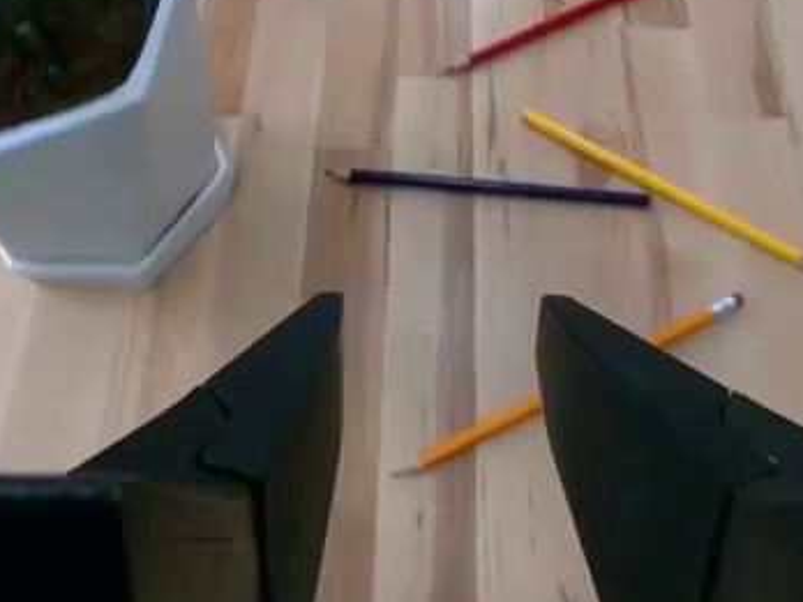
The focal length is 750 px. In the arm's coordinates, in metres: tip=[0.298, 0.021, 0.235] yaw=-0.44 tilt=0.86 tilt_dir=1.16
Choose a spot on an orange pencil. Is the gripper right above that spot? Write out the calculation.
Orange pencil: at (481, 430)
Where the gripper would land: (432, 528)
Offset right in the picture ≈ 0.023 m
Offset up in the picture ≈ 0.042 m
Picture right, in the arm's axes = (cos(yaw), sin(yaw)) = (cos(-0.44), sin(-0.44)) = (0.905, -0.426)
Picture up, in the arm's axes = (-sin(yaw), cos(yaw)) = (0.426, 0.905)
Move = offset right · picture right + offset up · picture up = 0.023 · (0.905, -0.426) + 0.042 · (0.426, 0.905) = (0.039, 0.028) m
Goal = tip + move = (0.298, 0.021) + (0.039, 0.028) = (0.337, 0.049) m
Distance to move = √(0.039² + 0.028²) = 0.048 m
Lined up (within 0.02 m)? 0.048 ≥ 0.02, so no
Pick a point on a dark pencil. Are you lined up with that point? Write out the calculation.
Dark pencil: at (363, 176)
Where the gripper would land: (432, 528)
Offset right in the picture ≈ -0.032 m
Offset up in the picture ≈ 0.177 m
Picture right, in the arm's axes = (cos(yaw), sin(yaw)) = (cos(-0.44), sin(-0.44)) = (0.905, -0.426)
Picture up, in the arm's axes = (-sin(yaw), cos(yaw)) = (0.426, 0.905)
Move = offset right · picture right + offset up · picture up = -0.032 · (0.905, -0.426) + 0.177 · (0.426, 0.905) = (0.046, 0.174) m
Goal = tip + move = (0.298, 0.021) + (0.046, 0.174) = (0.344, 0.195) m
Distance to move = √(0.046² + 0.174²) = 0.180 m
Lined up (within 0.02 m)? 0.180 ≥ 0.02, so no
